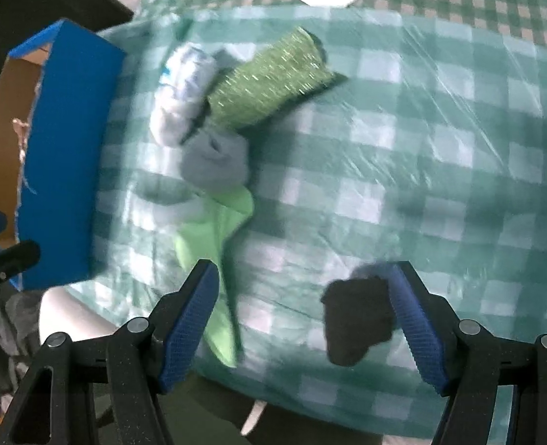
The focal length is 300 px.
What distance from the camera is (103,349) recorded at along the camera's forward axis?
0.07 meters

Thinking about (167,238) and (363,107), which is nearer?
(363,107)

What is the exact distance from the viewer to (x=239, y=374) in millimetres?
275

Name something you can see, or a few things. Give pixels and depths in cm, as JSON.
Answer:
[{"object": "black sock", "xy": [356, 322], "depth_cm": 20.1}]

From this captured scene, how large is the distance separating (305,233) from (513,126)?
20.3 cm

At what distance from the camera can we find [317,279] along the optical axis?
0.25 meters

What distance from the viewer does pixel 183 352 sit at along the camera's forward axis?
0.08 m

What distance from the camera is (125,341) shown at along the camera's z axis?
0.242 feet

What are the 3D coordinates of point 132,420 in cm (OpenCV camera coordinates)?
(-3.1, 4.3, 5.0)

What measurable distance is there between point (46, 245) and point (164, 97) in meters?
0.22

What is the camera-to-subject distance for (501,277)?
0.633 ft

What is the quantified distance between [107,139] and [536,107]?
1.527 feet

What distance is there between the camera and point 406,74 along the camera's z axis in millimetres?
214

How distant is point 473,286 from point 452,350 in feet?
0.58

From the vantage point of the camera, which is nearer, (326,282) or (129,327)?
(129,327)

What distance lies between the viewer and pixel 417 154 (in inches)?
8.48

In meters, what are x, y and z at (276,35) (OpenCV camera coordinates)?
(0.000, -0.179, 0.251)
